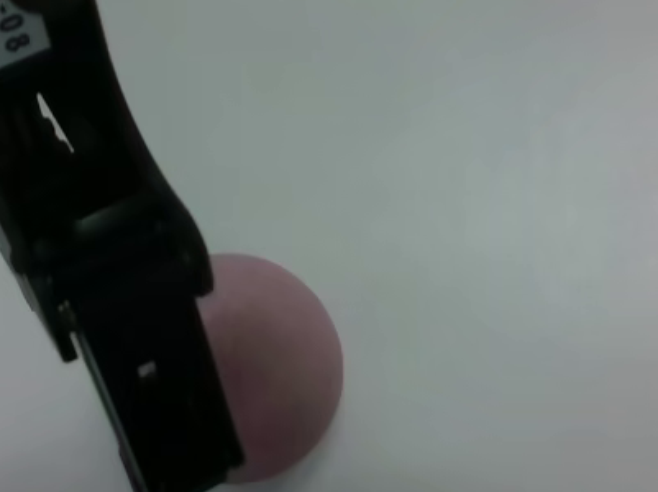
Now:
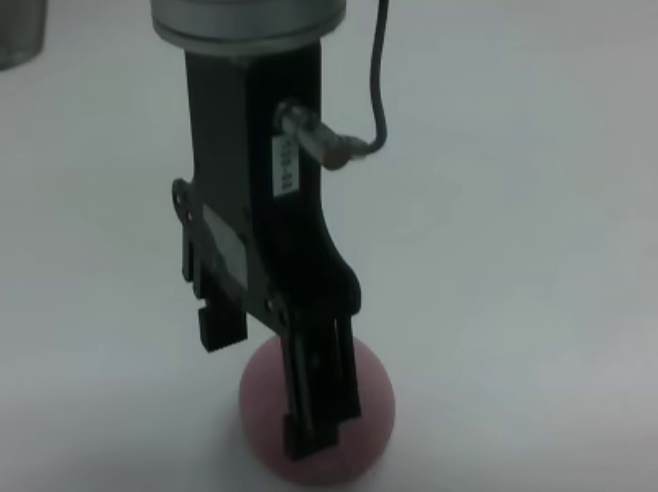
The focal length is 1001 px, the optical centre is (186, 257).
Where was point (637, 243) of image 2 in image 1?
[633, 132]
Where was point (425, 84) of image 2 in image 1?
out of view
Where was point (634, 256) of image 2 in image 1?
[630, 150]
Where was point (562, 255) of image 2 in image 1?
[534, 158]
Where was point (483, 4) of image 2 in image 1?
out of view
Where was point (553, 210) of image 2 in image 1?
[519, 97]
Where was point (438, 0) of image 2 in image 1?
out of view
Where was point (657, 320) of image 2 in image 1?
out of view
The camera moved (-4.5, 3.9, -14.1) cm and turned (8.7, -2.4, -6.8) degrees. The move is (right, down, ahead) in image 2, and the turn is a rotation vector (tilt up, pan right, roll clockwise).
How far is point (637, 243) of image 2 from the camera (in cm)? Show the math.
Match in image 1: (633, 132)
Lens distortion: small
With the camera's turn undone = (633, 132) rotated by (-8.7, 2.4, 6.8) degrees = (685, 340)
Shift in y = 340 − 243 = 97 px
Pixels from centre = 340 − 257 = 83 px
Depth = (focal length × move down − pixels from centre × move ahead) ÷ shift = (1001 × 3.9 − 83 × (-14.1)) ÷ 97 = (3903.9 − (-1170.3)) ÷ 97 = 5074.2 ÷ 97 = 52.3 cm
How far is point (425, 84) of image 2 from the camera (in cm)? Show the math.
Match in image 1: out of view, so can't triangulate
Depth ≈ 58.1 cm
